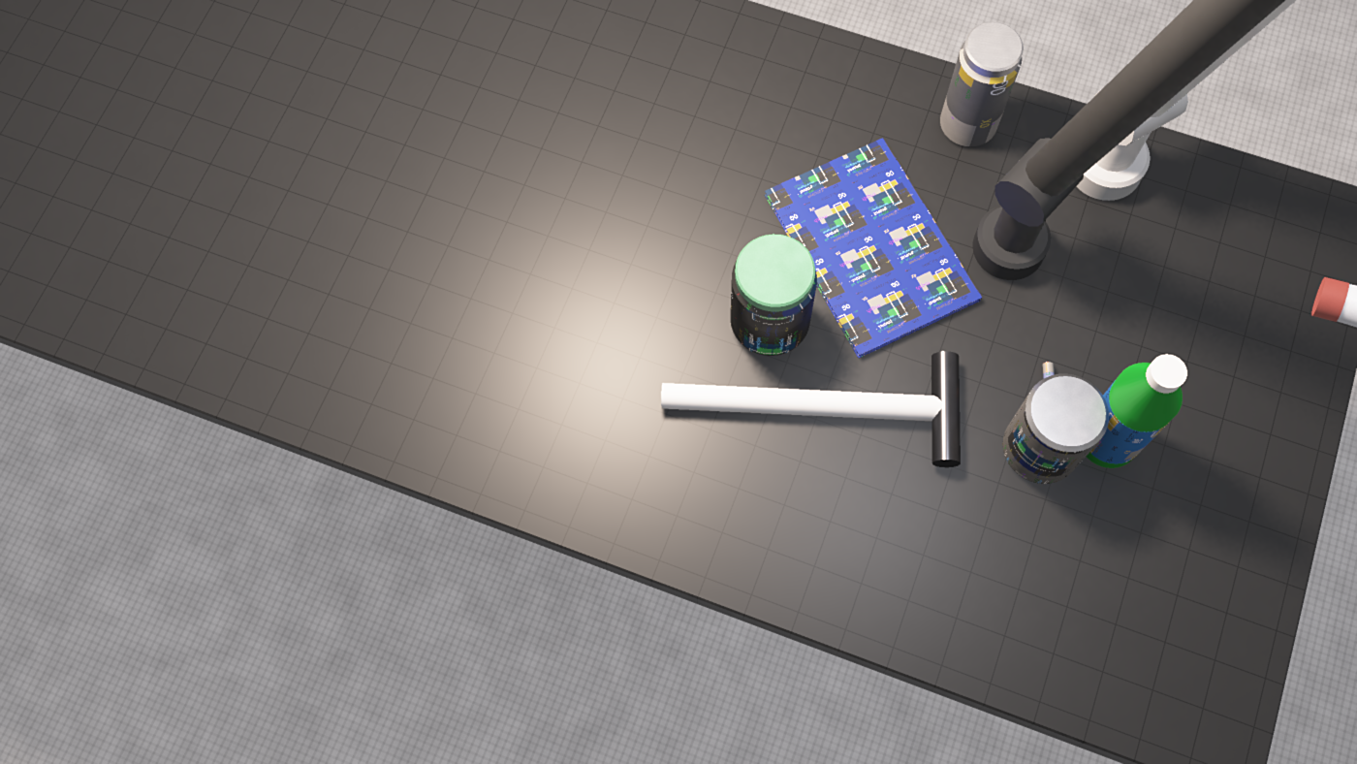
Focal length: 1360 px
The estimated distance from the hammer located at (843,404) to the jar located at (981,83) is 34 centimeters.
Comparing how far the surface at (856,554) and the surface at (821,37) are from the camera, the farther is the surface at (821,37).
The range from the camera to the bottle located at (1139,409) is 118 centimeters.
